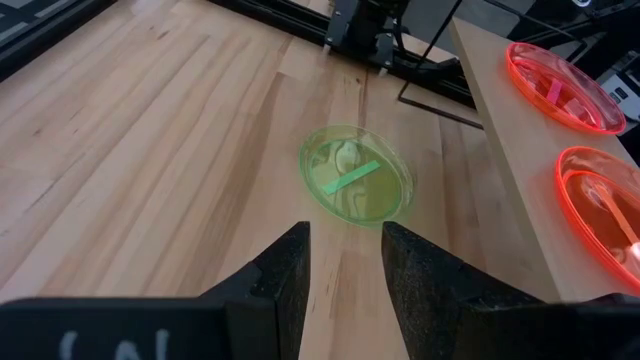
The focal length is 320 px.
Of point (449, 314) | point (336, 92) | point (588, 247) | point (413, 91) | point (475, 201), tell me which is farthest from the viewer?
point (413, 91)

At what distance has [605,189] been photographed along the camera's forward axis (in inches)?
11.47

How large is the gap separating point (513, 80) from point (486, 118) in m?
0.095

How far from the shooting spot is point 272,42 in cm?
53.3

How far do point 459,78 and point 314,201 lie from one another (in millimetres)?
408

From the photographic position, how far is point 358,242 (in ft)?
1.181

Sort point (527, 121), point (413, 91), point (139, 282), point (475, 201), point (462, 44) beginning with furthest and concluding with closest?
point (413, 91), point (475, 201), point (462, 44), point (527, 121), point (139, 282)

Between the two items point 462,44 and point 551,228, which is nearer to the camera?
point 551,228

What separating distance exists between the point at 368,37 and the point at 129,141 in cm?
41.2

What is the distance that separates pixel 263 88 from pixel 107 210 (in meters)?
0.255

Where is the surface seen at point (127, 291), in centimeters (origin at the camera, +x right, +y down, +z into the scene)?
(-15.7, 8.8, 25.9)

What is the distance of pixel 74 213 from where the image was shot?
0.919ft

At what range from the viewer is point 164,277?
27.5cm

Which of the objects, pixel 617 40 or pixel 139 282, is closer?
pixel 139 282

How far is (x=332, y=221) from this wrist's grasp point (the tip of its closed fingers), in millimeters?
256

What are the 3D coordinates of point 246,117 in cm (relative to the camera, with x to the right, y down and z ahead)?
(-9.7, -8.4, 41.4)

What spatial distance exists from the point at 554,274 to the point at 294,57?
45.8 cm

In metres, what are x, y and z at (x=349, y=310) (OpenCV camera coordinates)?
(0.026, 0.123, 0.311)

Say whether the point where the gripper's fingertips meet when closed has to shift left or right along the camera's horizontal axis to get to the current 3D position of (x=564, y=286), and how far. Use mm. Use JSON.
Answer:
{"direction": "right", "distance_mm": 146}

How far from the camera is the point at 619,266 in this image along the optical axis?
218mm

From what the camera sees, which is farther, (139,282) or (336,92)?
(336,92)

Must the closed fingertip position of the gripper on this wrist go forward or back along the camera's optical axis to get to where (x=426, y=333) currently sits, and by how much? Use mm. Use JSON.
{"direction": "back", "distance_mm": 36}

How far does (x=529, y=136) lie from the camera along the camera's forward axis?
313 millimetres

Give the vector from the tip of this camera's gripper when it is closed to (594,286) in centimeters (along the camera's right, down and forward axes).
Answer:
(17.1, 5.0, 10.4)

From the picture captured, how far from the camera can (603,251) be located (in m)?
0.223

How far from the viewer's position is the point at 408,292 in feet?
0.274

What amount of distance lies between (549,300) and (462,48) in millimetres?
309
